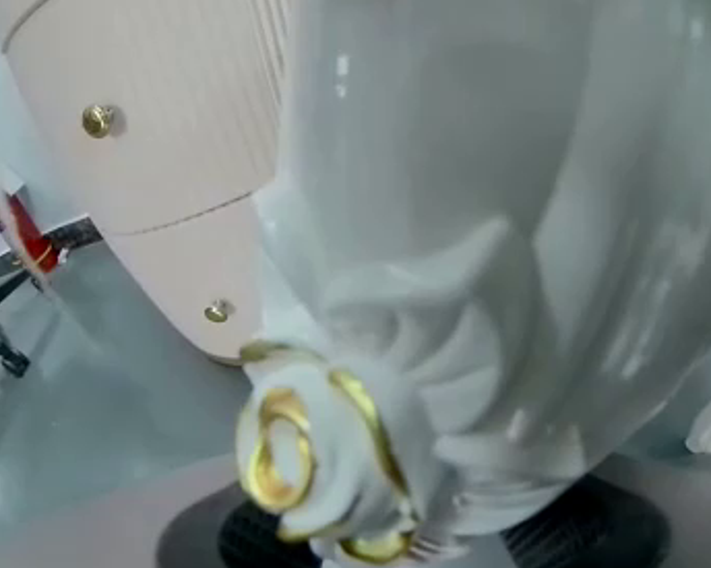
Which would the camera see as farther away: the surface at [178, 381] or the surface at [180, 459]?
the surface at [178, 381]
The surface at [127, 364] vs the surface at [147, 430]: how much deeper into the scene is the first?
roughly 4.2 in
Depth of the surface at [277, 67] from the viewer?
roughly 6.1 in
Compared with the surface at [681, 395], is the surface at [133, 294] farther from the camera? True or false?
true
